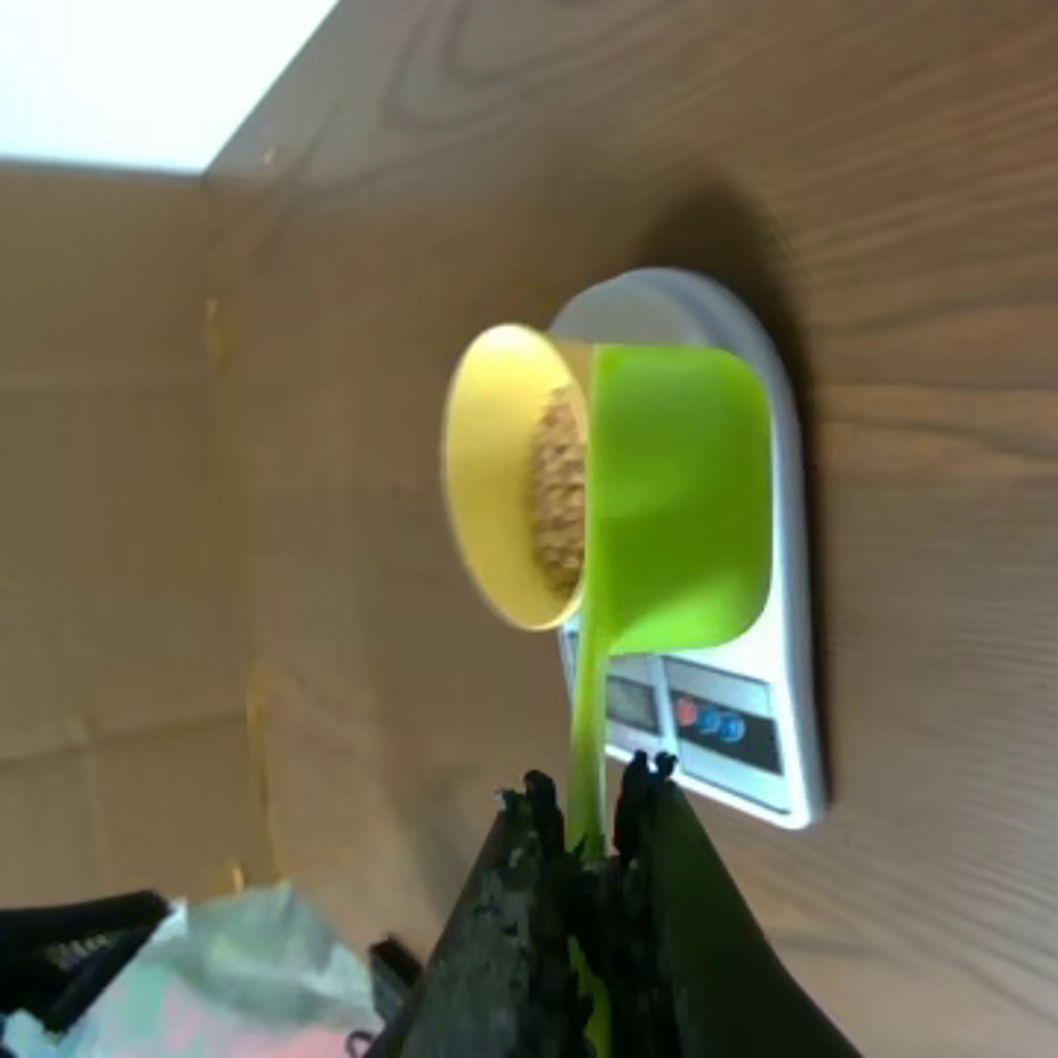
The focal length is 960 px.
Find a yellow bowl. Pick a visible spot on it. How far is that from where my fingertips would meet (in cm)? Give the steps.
Where the fingertips would meet: pixel (564, 873), depth ≈ 9.5 cm
Yellow bowl: pixel (495, 421), depth ≈ 42.1 cm
Forward = object depth - fingertip depth = 42.1 - 9.5 = 32.6 cm
Right of the fingertips ≈ -3.1 cm
Down from the fingertips ≈ -8.0 cm
Distance = sqrt(forward^2 + right^2 + down^2) = sqrt(32.6^2 + (-3.1)^2 + (-8.0)^2) = 33.7 cm
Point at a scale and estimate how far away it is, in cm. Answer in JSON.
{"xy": [715, 706], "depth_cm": 38.9}
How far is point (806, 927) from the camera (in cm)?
38.8
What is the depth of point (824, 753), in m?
0.368
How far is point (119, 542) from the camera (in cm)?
102.3
